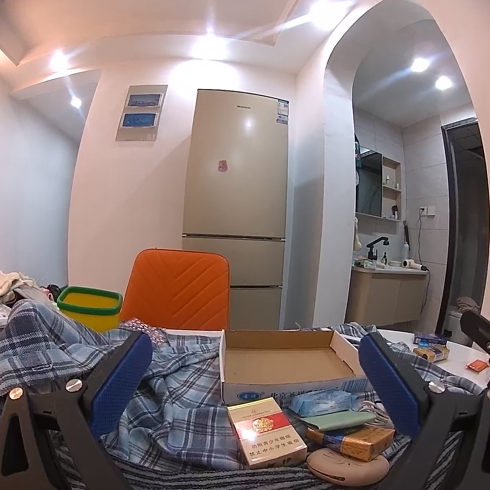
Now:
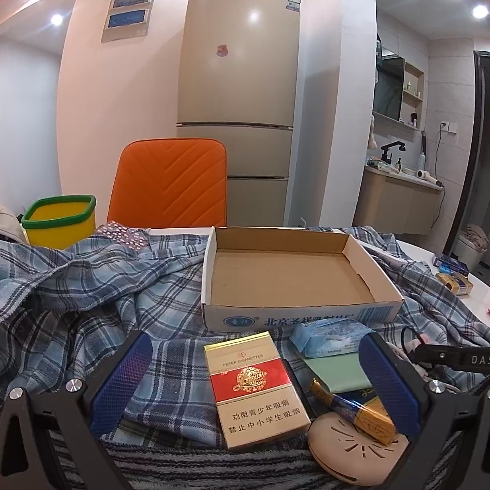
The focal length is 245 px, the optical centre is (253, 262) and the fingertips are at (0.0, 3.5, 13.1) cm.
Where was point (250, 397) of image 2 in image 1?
[263, 435]
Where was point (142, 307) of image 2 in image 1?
[171, 386]
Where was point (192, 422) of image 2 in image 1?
[220, 456]
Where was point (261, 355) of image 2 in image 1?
[269, 411]
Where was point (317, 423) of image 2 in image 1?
[313, 453]
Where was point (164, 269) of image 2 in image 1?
[184, 360]
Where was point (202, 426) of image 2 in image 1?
[228, 458]
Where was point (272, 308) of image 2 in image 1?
[274, 384]
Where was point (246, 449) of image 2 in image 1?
[262, 467]
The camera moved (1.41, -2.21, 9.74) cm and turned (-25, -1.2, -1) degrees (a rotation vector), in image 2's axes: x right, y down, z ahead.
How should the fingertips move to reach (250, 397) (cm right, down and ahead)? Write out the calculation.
Same point in image 1: (263, 435)
Lens distortion: too large to triangulate
Depth by eye ≈ 14.8 cm
Right of the camera ≈ -0.2 cm
Down from the camera ≈ 9.2 cm
Offset = (right, down, depth) - fingertips = (-0.2, 9.2, 14.8) - (0.0, 3.5, 13.1) = (-0.2, 5.7, 1.7) cm
Is that point where the fingertips would close? no
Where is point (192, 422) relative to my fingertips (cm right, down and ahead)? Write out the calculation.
Same point in image 1: (220, 456)
Lens distortion: too large to triangulate
Depth by eye ≈ 14.5 cm
Right of the camera ≈ -4.4 cm
Down from the camera ≈ 11.6 cm
Offset = (right, down, depth) - fingertips = (-4.4, 11.6, 14.5) - (0.0, 3.5, 13.1) = (-4.4, 8.1, 1.4) cm
Is that point where the fingertips would close? no
